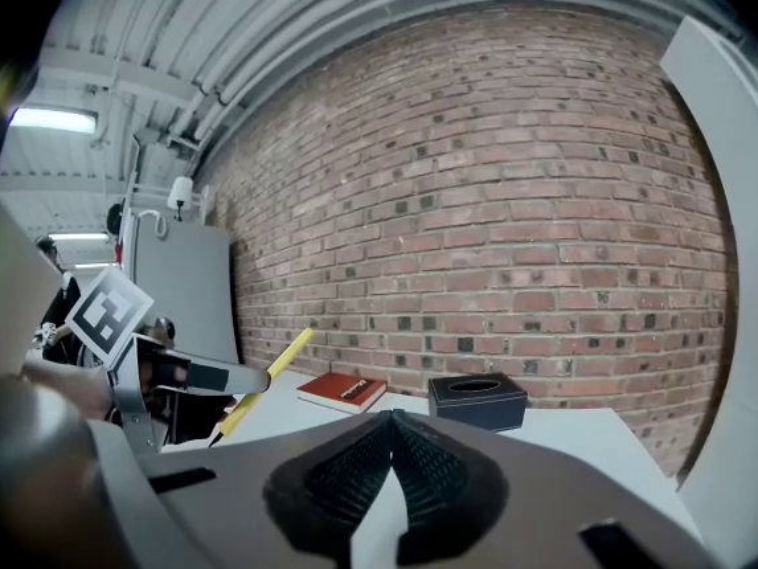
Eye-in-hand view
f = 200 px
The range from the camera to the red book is 53.4 centimeters.
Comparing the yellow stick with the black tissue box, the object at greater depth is the black tissue box.
